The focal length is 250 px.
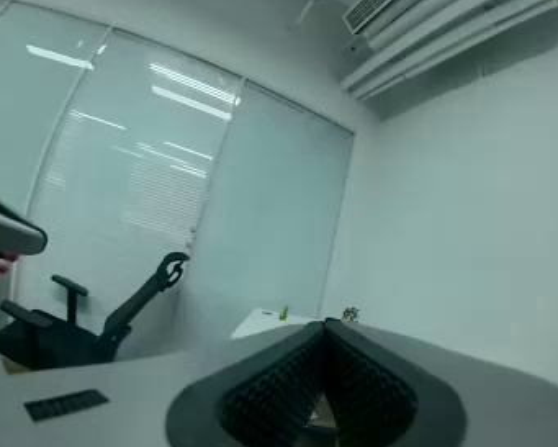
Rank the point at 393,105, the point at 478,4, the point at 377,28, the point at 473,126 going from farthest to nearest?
1. the point at 393,105
2. the point at 377,28
3. the point at 473,126
4. the point at 478,4

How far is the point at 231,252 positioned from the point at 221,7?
2.073m

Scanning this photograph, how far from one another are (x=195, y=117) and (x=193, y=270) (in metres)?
1.086

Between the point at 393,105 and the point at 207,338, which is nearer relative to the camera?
the point at 207,338

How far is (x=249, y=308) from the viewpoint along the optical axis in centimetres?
184.3

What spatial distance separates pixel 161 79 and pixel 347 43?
1.885m

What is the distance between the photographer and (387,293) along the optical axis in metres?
1.739

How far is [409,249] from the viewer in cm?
163.2

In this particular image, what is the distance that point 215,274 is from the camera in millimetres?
1759

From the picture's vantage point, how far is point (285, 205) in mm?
1949

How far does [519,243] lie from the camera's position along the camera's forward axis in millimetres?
922

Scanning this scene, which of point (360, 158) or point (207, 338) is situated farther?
point (360, 158)

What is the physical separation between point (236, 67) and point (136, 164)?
1.061 metres

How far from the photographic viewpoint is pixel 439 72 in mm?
1649

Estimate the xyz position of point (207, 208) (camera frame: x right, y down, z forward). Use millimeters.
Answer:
(-506, -98, 1741)

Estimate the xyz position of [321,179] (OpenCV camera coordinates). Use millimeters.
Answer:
(359, -377, 2068)

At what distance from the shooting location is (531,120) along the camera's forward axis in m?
0.903

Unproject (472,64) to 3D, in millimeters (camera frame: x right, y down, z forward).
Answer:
(1473, -1246, 1331)

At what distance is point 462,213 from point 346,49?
204.7 cm

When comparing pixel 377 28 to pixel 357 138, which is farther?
pixel 357 138

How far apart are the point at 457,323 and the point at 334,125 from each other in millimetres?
1871

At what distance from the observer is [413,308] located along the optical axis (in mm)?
1485

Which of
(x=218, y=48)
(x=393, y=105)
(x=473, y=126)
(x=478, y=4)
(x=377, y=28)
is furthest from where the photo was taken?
(x=393, y=105)
